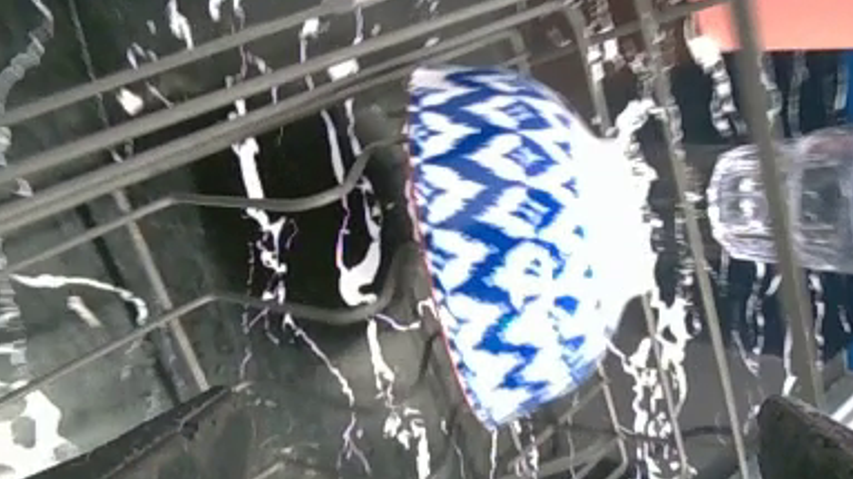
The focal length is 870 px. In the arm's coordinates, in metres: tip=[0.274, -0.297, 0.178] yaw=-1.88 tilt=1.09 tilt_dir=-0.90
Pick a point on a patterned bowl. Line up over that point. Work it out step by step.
Patterned bowl: pixel (528, 206)
Spot straight below the gripper: (115, 350)
Gap right in the image ~ 0.062 m
Gap up in the image ~ 0.043 m
Image right, in the arm's axes = (cos(yaw), sin(yaw)) = (cos(-1.88), sin(-1.88)) = (-0.304, -0.953)
Image up, in the arm's axes = (-sin(yaw), cos(yaw)) = (0.953, -0.304)
Move = gap right * image right + gap up * image up = 0.062 * (-0.304, -0.953) + 0.043 * (0.953, -0.304) = (0.022, -0.072) m
New position = tip + move = (0.274, -0.297) + (0.022, -0.072) = (0.296, -0.369) m
Length of the move = sqrt(0.022**2 + (-0.072)**2) = 0.075 m
Lined up before moving (within 0.02 m)? 0.075 >= 0.02, so no
